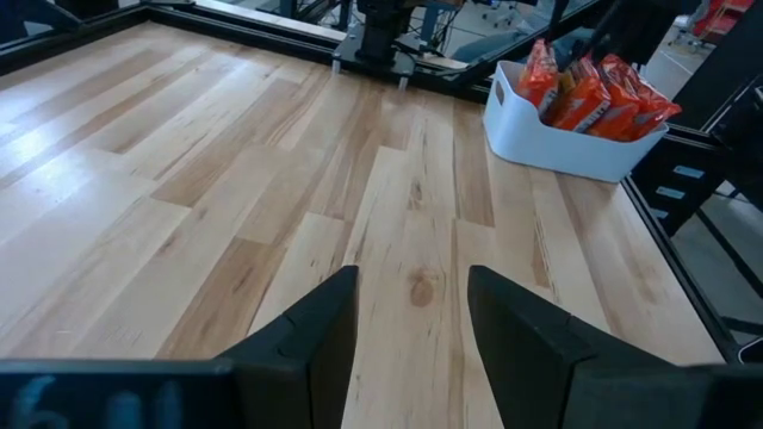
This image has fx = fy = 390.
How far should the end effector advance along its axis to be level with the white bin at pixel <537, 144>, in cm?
36.9 centimetres or so.
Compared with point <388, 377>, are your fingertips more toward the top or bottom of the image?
The fingertips are nearer the top of the image than point <388, 377>.
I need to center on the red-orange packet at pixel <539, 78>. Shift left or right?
Going by the photo, right.
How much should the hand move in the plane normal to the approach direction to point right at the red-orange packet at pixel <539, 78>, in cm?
Move the gripper 16.1 centimetres to the right and 5.6 centimetres up.
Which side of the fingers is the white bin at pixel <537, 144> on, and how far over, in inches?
Around 6.8 inches to the right.
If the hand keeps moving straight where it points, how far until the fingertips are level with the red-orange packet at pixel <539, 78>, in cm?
Approx. 35.9 centimetres.
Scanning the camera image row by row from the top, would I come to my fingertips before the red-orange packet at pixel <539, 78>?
No.
